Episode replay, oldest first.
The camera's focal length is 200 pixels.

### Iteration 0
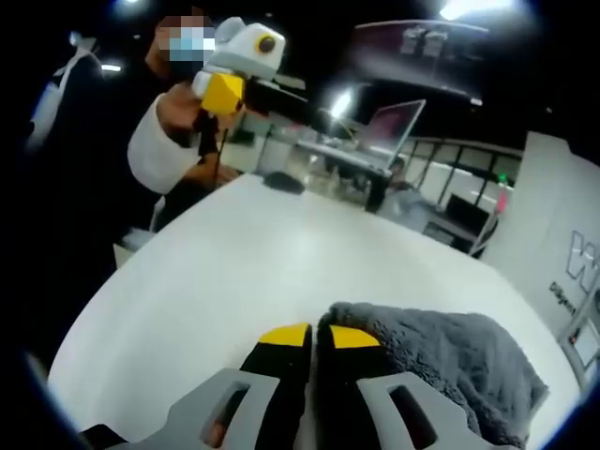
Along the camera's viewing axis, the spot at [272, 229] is 26.6 centimetres out.
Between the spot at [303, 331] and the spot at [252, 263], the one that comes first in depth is the spot at [303, 331].

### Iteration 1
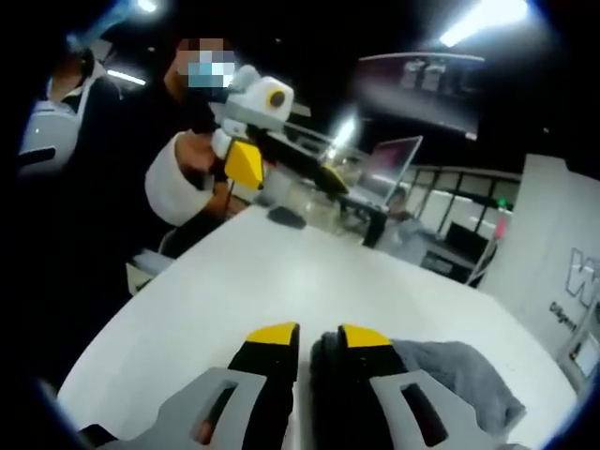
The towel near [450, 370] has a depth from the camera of 11.0 centimetres.

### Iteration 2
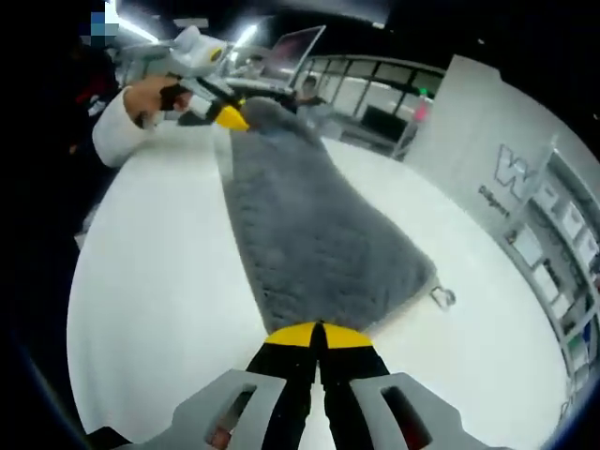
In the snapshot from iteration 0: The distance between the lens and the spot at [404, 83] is 44.4 centimetres.
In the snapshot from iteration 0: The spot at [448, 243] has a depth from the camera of 198.2 centimetres.
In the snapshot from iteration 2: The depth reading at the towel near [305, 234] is 17.7 centimetres.
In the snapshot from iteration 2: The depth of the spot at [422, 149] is 219.7 centimetres.
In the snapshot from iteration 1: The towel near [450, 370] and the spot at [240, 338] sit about 18.9 centimetres from each other.
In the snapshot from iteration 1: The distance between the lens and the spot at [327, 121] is 426.6 centimetres.
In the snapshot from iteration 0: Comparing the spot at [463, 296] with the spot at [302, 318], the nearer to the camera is the spot at [302, 318].
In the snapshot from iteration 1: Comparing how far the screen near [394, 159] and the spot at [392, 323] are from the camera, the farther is the screen near [394, 159].
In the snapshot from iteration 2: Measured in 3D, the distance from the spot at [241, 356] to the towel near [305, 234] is 11.4 centimetres.
